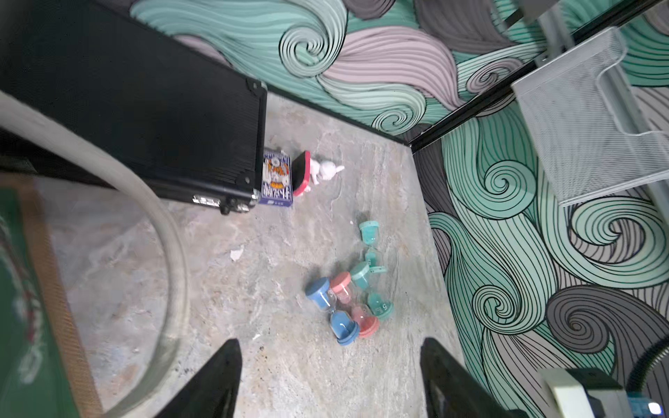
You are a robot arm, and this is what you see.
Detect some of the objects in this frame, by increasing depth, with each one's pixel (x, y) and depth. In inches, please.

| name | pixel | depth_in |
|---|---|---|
| black case | [191, 125] | 11.9 |
| red and black object | [300, 165] | 16.8 |
| white mesh basket | [584, 152] | 17.8 |
| white animal figurine | [326, 170] | 18.1 |

